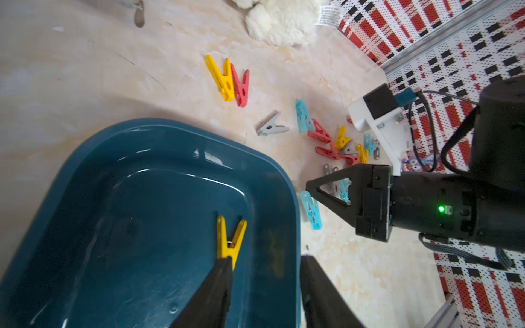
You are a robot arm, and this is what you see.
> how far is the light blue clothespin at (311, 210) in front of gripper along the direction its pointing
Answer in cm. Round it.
14 cm.
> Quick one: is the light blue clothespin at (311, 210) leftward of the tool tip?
No.
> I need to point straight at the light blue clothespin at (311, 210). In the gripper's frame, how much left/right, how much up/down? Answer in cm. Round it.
Right by 7 cm, down by 9 cm.
